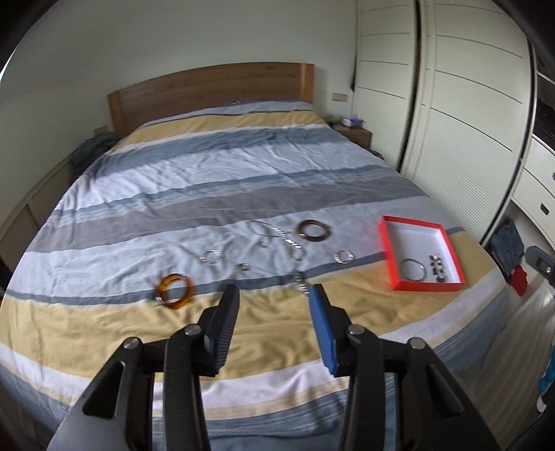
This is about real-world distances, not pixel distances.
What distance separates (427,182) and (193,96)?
1.966 m

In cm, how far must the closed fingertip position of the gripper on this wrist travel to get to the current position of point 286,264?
31.5

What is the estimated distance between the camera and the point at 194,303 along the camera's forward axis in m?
0.361

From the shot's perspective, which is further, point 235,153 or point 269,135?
point 269,135

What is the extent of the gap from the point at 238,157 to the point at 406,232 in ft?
2.369

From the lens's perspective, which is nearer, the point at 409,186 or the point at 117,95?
the point at 409,186

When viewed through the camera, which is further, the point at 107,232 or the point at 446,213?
the point at 446,213

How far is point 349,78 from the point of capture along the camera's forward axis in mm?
1643

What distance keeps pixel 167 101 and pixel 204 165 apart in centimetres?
116.1

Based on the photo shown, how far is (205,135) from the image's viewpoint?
1.153 meters

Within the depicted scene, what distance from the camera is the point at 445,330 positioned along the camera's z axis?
0.946 feet

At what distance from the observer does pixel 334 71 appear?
157.3cm

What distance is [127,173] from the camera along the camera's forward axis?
819 mm

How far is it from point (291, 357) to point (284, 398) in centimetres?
7.4

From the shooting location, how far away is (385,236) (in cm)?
46.0

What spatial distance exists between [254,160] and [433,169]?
4.107 feet

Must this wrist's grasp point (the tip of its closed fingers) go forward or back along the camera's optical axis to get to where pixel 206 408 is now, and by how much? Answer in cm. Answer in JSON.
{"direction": "forward", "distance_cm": 8.6}

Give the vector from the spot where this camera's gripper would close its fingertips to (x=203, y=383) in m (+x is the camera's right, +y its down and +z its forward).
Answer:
(-0.109, 0.196, 0.123)

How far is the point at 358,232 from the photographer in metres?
0.509

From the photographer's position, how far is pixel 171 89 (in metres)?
1.326

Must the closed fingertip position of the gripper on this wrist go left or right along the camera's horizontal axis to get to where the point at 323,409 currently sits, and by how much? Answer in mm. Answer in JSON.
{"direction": "right", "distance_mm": 70}

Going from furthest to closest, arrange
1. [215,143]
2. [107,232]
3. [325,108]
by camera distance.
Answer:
[325,108] → [215,143] → [107,232]

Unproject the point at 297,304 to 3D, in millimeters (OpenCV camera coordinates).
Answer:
(41, 129, 372)

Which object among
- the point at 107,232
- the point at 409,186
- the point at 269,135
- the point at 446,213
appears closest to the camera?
the point at 107,232

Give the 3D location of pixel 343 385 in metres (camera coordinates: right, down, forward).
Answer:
(0.102, 0.225, 0.245)

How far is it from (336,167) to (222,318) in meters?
0.836

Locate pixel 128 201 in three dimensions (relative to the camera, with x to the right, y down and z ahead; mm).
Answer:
(-524, -114, 630)
